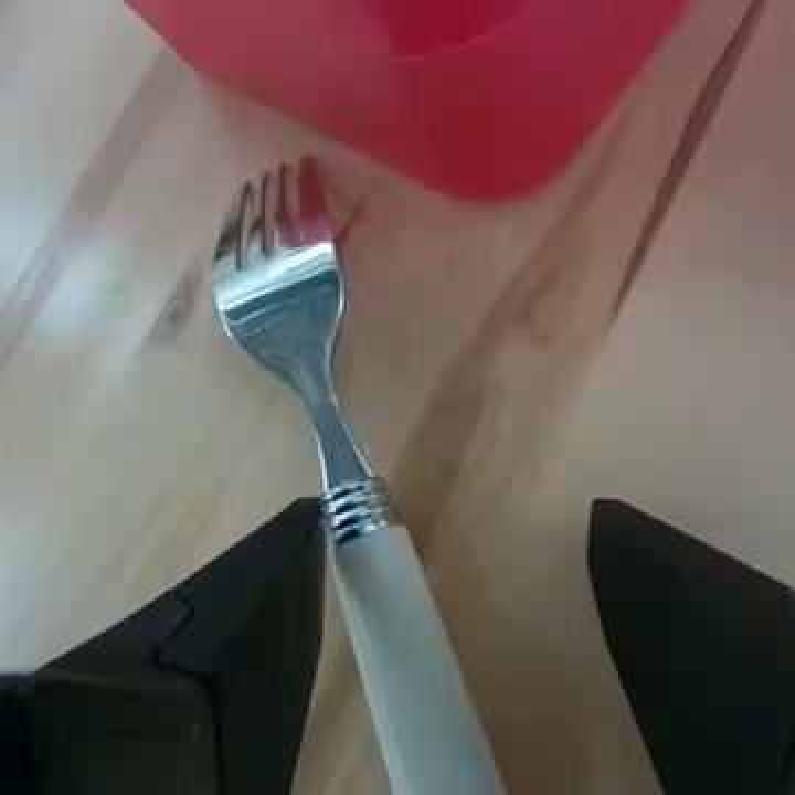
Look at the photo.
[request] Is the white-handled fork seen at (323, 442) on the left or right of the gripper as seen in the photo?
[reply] Left.
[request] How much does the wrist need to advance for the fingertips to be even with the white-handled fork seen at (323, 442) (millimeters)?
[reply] ~19 millimeters.
